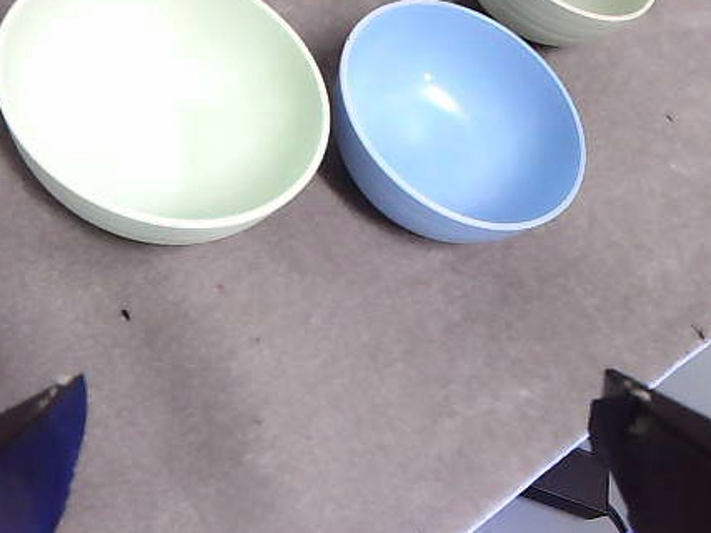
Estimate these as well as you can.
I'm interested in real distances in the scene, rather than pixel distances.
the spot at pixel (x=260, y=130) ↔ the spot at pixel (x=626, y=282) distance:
23.3 centimetres.
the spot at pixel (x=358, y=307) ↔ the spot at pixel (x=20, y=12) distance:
19.4 centimetres.
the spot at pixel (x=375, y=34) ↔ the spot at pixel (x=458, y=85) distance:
6.7 centimetres.
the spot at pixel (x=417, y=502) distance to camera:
33.4 centimetres.
